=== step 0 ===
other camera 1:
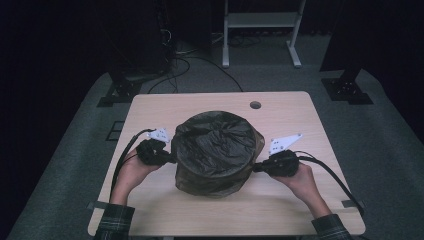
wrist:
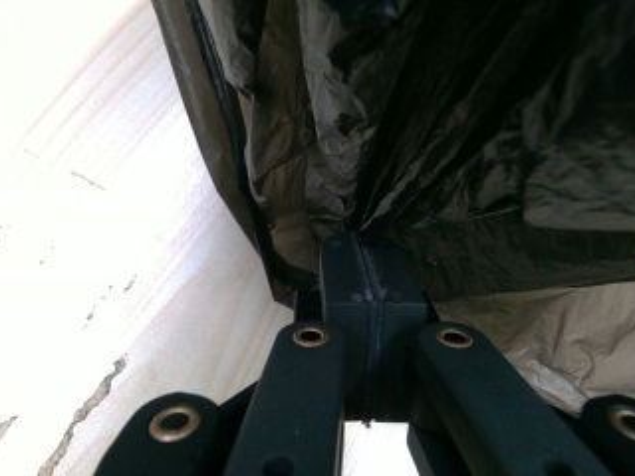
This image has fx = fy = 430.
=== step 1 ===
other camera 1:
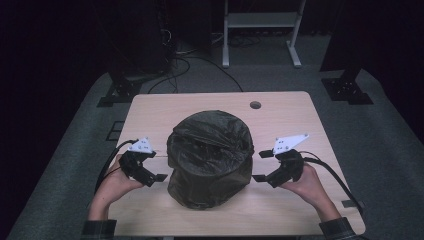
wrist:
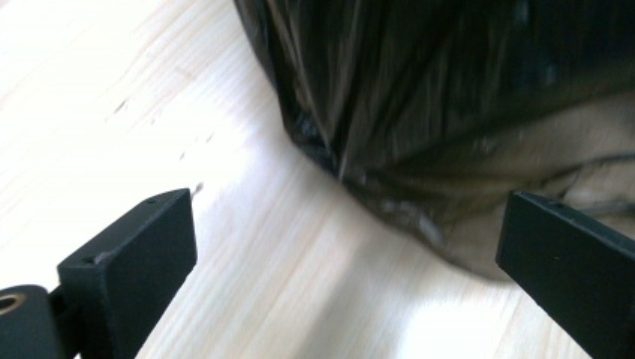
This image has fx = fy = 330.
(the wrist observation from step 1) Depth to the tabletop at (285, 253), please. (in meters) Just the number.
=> 0.180
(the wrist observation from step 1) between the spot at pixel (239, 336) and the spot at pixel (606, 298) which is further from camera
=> spot at pixel (239, 336)
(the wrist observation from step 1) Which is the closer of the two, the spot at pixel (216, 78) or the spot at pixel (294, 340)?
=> spot at pixel (294, 340)
